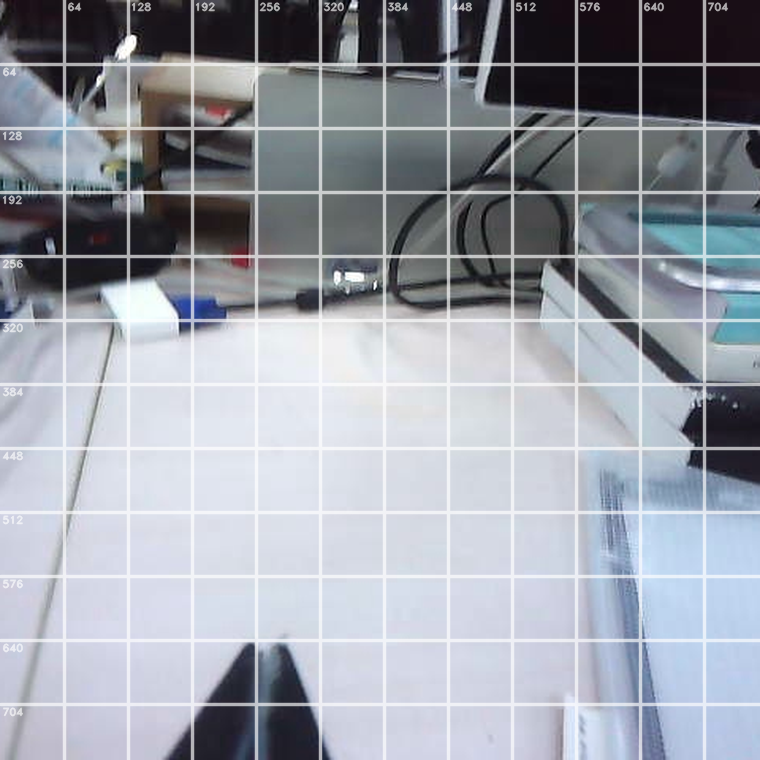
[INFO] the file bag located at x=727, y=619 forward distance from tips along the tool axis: 160 millimeters
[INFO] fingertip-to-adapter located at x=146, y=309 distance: 417 millimeters
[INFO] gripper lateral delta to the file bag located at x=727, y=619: 177 millimeters to the right
